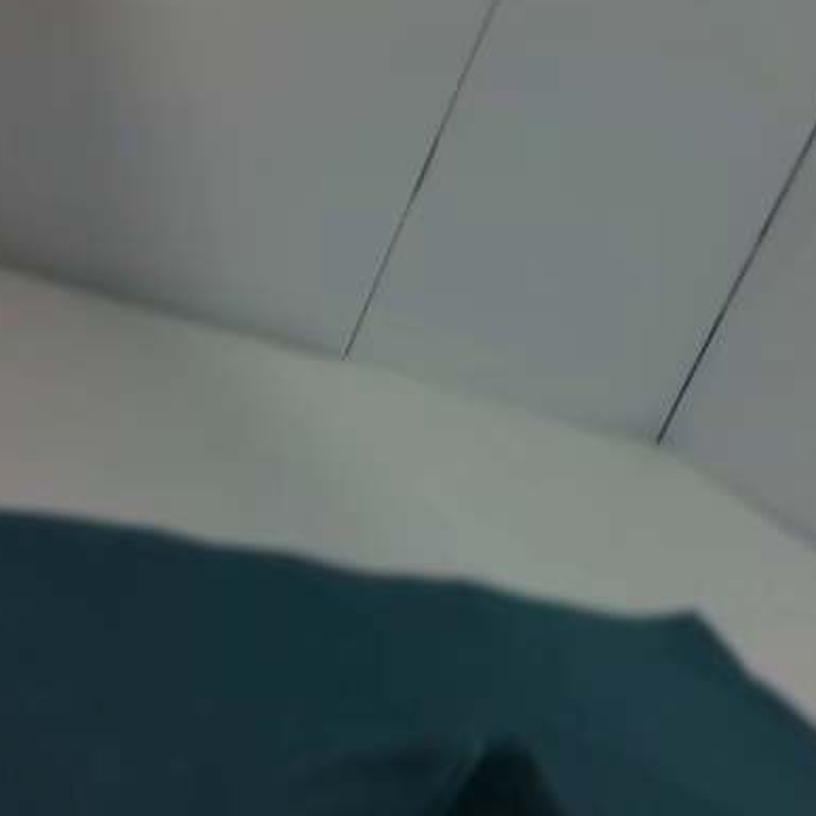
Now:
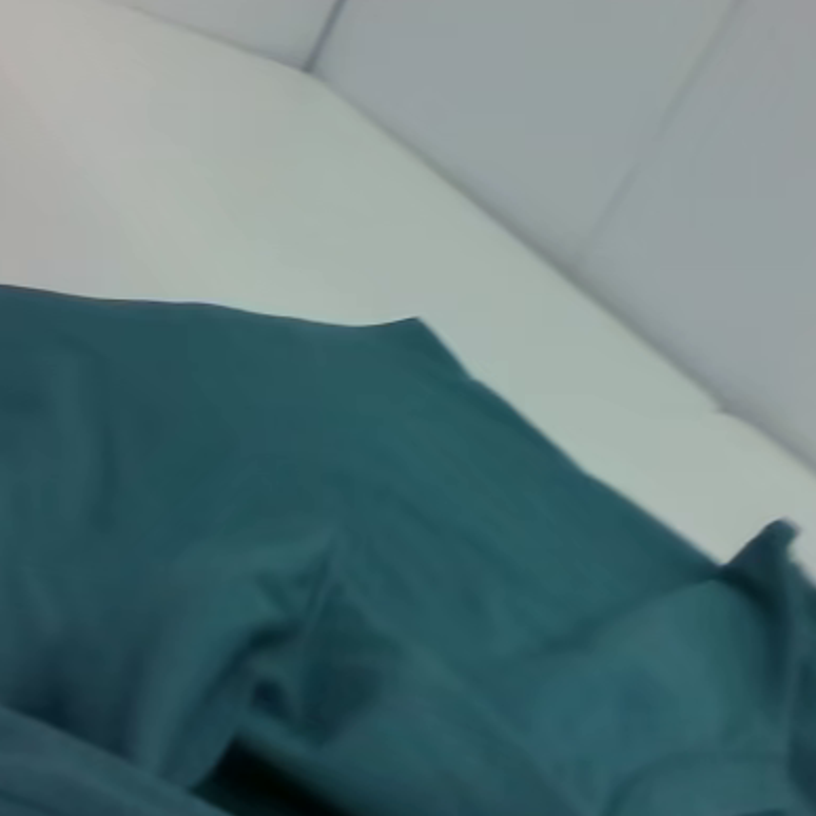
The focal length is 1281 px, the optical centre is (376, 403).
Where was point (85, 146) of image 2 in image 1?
[464, 556]
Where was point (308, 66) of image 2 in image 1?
[658, 439]
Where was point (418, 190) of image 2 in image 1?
[801, 573]
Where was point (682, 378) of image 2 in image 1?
out of view
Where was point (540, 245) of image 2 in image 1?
out of view
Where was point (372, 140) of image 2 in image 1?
[741, 516]
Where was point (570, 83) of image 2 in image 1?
out of view
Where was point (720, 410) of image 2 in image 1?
out of view
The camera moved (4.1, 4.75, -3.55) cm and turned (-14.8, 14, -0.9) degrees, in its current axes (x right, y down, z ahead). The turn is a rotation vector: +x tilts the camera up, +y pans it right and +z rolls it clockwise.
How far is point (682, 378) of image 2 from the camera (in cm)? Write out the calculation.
Match in image 1: out of view, so can't triangulate
Depth by eye ≈ 103.0 cm
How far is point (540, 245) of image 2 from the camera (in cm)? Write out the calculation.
Match in image 1: out of view, so can't triangulate
Depth by eye ≈ 115.4 cm
